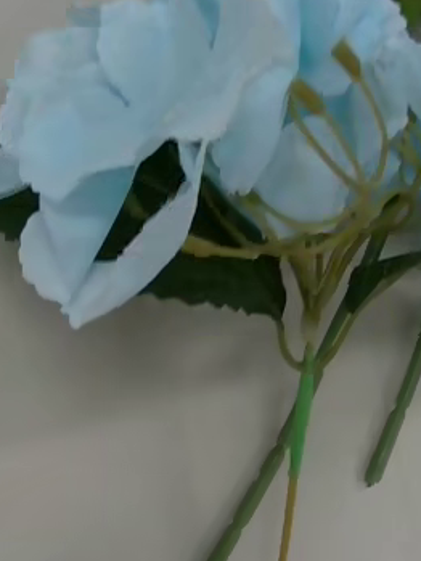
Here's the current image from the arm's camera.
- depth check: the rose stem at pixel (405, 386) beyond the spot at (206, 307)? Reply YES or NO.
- YES
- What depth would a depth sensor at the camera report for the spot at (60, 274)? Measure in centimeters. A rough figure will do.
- 13 cm
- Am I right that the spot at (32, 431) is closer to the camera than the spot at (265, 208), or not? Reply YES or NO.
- NO
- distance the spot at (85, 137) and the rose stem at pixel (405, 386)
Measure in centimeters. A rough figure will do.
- 18 cm
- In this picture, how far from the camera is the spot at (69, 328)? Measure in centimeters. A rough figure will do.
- 20 cm
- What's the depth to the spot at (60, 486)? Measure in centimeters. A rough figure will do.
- 20 cm
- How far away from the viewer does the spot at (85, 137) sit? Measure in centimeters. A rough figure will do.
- 13 cm
